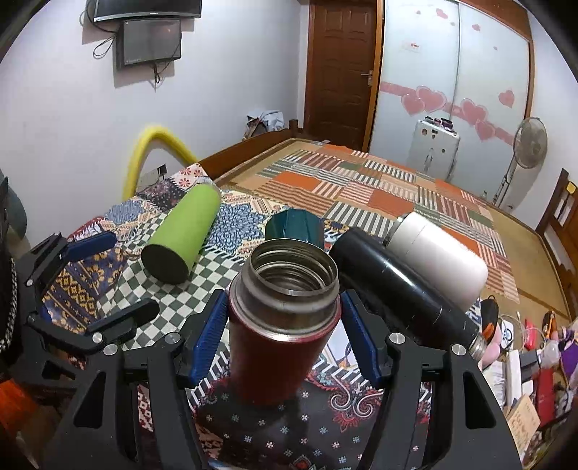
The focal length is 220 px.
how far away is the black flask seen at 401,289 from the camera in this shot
18.9 cm
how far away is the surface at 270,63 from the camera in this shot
170.3 cm
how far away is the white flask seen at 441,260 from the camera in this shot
19.9 cm
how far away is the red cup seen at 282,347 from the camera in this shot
9.5 cm
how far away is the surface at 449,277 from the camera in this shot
18.9 cm
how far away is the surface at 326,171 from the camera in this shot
97.1 cm
